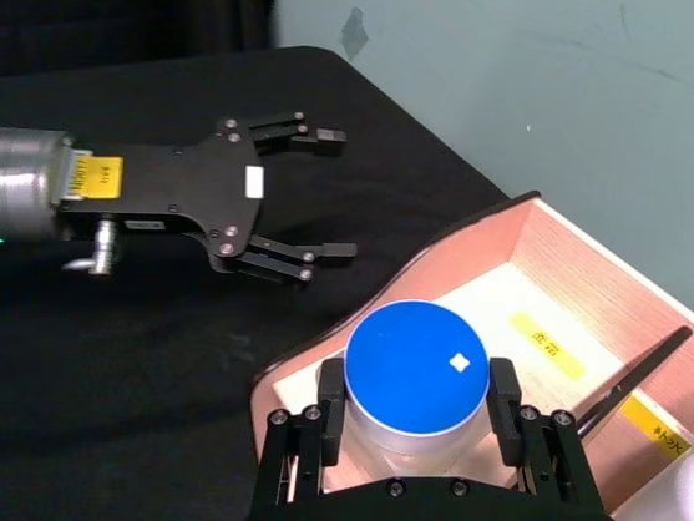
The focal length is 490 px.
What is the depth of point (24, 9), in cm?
69.2
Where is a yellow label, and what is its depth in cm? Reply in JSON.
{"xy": [523, 322], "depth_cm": 29.1}
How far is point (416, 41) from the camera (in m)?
0.606
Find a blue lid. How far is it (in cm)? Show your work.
Pixel: (415, 359)
Endpoints: (345, 367), (487, 367)
Apparent span = 487 - 345 = 142 px
Real span: about 4.4 cm
Distance = focal length * real span / apparent span = 490 * 4.4 / 142 = 15.2 cm
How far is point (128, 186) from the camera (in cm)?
25.1
